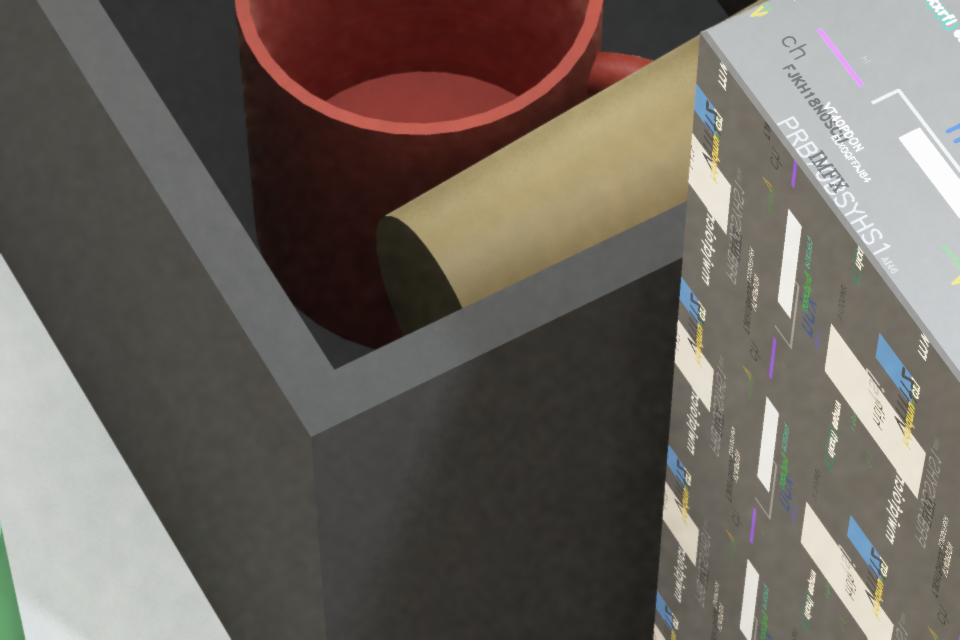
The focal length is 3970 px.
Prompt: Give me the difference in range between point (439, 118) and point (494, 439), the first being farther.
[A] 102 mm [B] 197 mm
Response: B

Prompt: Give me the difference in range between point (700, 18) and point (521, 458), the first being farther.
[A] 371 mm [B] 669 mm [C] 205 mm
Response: C

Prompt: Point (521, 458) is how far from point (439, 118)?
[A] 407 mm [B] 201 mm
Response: B

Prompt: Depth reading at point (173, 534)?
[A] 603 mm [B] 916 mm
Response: B

